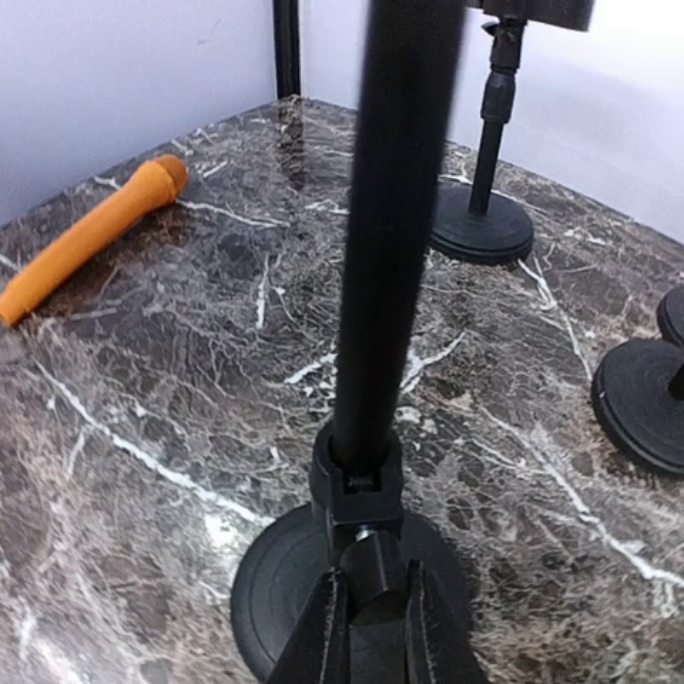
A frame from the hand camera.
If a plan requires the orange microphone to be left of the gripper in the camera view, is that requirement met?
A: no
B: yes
B: yes
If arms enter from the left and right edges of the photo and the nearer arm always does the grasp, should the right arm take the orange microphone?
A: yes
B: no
B: no
